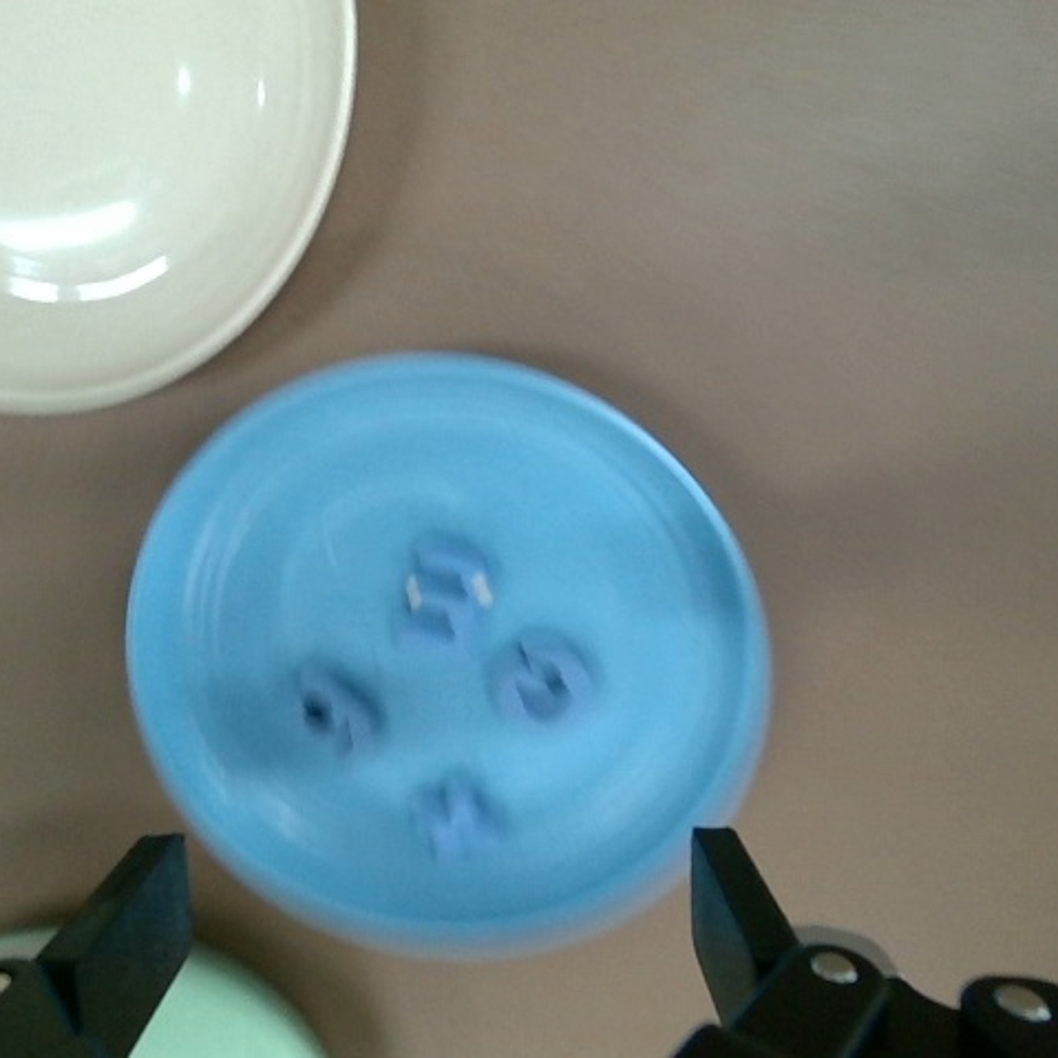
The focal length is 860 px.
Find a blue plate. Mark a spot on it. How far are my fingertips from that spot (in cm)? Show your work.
Where the fingertips would meet: at (438, 844), depth ≈ 16.4 cm
Blue plate: at (449, 652), depth ≈ 28.6 cm
Ahead = object depth - fingertip depth = 28.6 - 16.4 = 12.2 cm
Right of the fingertips ≈ -0.4 cm
Down from the fingertips ≈ -2.0 cm
Total distance = sqrt(ahead^2 + right^2 + down^2) = sqrt(12.2^2 + (-0.4)^2 + (-2.0)^2) = 12.4 cm
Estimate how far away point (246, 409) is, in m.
0.274
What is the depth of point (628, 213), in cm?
24.8
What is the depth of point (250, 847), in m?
0.295
